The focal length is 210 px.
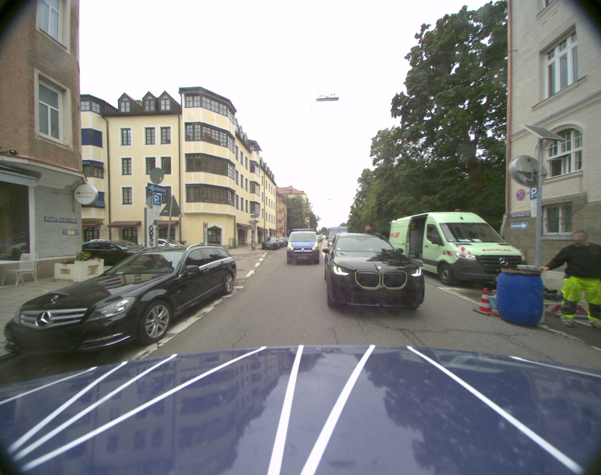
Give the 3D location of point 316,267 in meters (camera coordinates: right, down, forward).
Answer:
(0.84, 1.50, 11.61)

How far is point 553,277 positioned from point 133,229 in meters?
33.4

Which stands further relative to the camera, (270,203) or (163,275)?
(270,203)

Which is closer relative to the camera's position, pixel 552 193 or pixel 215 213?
pixel 552 193

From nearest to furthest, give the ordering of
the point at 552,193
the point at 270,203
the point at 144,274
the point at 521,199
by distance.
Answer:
the point at 144,274 → the point at 521,199 → the point at 552,193 → the point at 270,203

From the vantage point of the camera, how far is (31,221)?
695 centimetres

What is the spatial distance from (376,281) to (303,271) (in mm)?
6380

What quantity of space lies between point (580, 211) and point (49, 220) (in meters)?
19.4

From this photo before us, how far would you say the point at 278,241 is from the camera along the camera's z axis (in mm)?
27651

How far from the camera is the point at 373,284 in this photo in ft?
13.0

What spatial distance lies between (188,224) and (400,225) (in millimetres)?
20715

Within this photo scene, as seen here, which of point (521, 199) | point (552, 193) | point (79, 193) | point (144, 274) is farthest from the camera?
point (552, 193)

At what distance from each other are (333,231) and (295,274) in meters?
11.0

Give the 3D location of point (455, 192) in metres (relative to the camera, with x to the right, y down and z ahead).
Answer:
(15.07, -4.62, 20.63)

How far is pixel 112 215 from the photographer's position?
2298cm

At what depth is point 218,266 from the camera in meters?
5.67

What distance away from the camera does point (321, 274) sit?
9.41 meters

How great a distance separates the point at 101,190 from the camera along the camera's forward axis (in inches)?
899

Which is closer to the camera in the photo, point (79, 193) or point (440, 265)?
point (440, 265)

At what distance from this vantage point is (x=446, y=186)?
24196 mm

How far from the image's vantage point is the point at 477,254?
6111 mm

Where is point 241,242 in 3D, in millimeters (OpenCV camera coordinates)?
(-9082, 439, 31742)

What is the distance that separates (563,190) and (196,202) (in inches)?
1010
